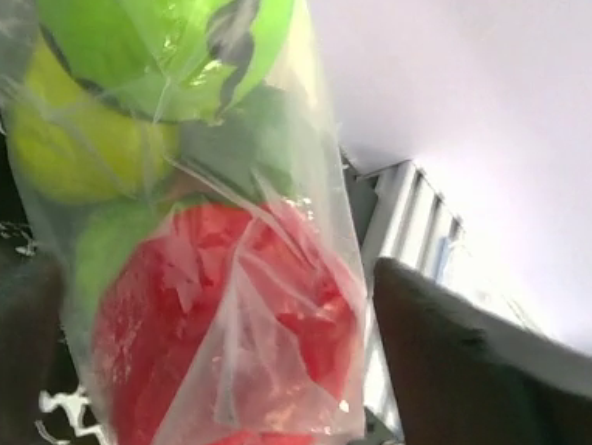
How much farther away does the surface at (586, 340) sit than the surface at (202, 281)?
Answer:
46.5 centimetres
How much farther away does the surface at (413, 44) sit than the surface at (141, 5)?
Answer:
27.7 centimetres
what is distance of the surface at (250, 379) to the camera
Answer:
16.0 centimetres
